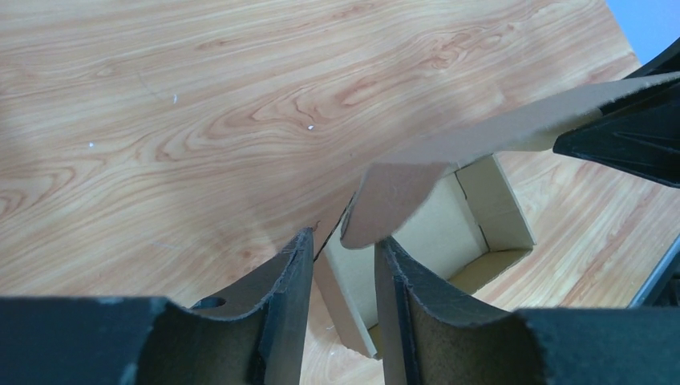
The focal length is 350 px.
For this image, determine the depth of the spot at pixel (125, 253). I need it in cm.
22.4 centimeters
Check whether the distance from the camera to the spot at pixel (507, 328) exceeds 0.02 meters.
yes
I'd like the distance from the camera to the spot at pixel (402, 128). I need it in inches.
13.3 inches
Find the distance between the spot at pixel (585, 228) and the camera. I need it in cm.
41.3 centimeters
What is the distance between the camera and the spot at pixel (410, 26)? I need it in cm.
37.3 centimeters
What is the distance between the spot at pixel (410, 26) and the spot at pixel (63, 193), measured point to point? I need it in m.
0.345 meters
